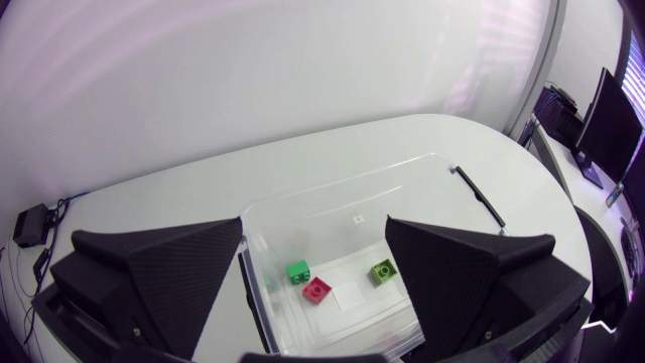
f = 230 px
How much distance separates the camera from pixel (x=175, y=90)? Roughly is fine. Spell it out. fifteen inches
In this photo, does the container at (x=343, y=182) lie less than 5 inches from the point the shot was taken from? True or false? false
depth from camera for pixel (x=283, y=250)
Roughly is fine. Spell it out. eleven inches
